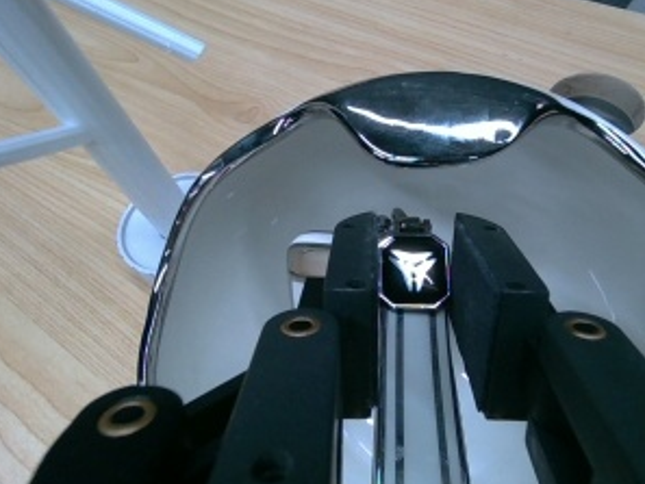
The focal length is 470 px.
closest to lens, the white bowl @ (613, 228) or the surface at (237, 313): the white bowl @ (613, 228)
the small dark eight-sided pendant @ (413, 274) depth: 3.8 in
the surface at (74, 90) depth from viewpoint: 6.2 in
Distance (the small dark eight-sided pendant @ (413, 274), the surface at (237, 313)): 2.6 in
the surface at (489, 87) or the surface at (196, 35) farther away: the surface at (196, 35)
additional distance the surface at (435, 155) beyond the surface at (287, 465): 1.7 in
